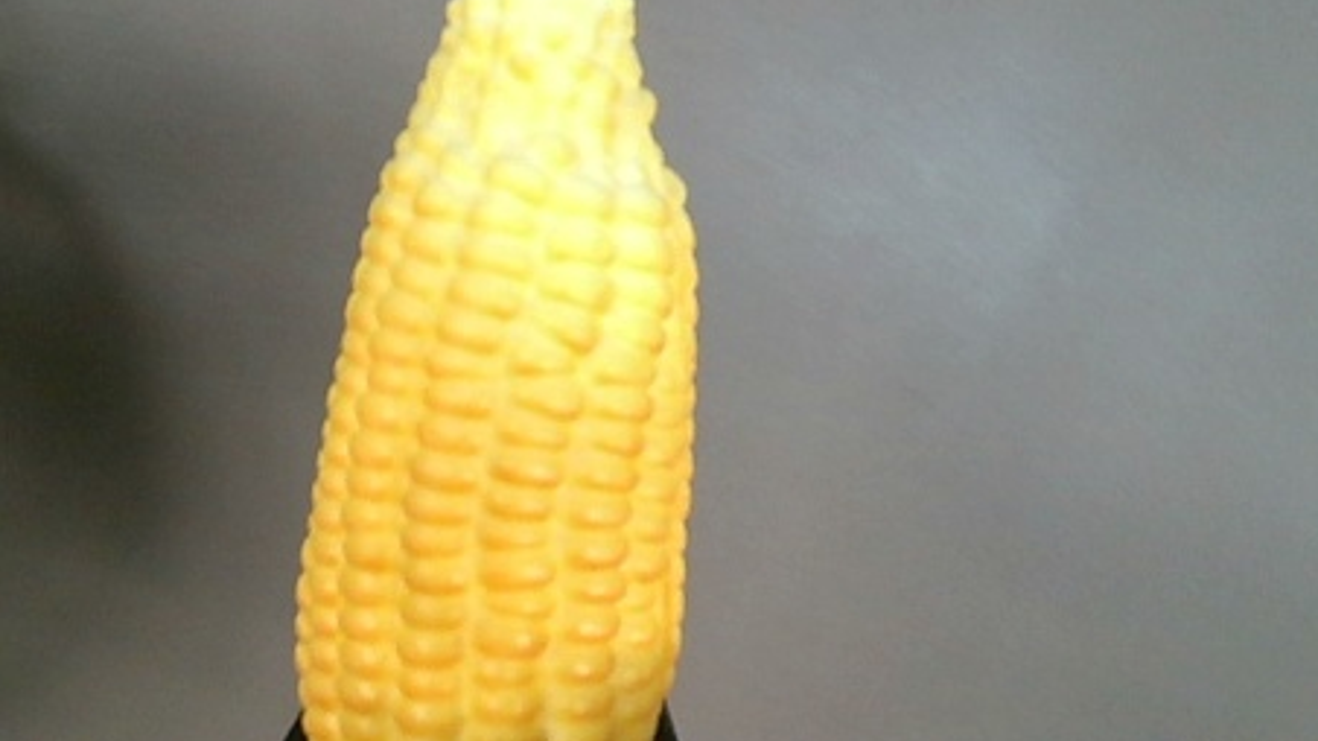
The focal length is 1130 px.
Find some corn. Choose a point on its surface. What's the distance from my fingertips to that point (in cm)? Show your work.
Where the fingertips would meet: pixel (489, 730), depth: about 16.4 cm
Corn: pixel (494, 546), depth: about 11.4 cm
Forward = object depth - fingertip depth = 11.4 - 16.4 = -5.0 cm
Right of the fingertips: about 0.4 cm
Down from the fingertips: about -3.7 cm
Distance = sqrt(forward^2 + right^2 + down^2) = sqrt((-5.0)^2 + 0.4^2 + (-3.7)^2) = 6.2 cm
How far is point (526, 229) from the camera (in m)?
0.12
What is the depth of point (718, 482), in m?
0.38
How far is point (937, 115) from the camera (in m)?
0.36
